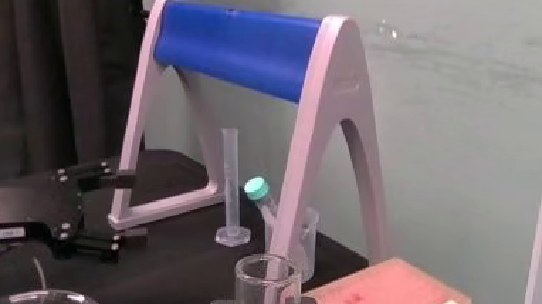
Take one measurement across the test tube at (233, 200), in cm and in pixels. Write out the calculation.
True size: about 13.8 cm
Endpoints: (233, 128), (233, 246)
Apparent size = 246 - 128 = 118 px
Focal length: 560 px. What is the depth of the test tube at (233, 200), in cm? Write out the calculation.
Depth = focal length * true size / apparent size = 560 * 13.8 / 118 = 65.5 cm
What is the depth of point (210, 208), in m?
0.736
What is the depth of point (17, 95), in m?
1.189
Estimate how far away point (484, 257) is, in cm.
80.0
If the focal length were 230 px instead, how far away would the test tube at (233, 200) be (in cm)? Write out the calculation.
Depth = focal length * true size / apparent size = 230 * 13.8 / 118 = 26.9 cm
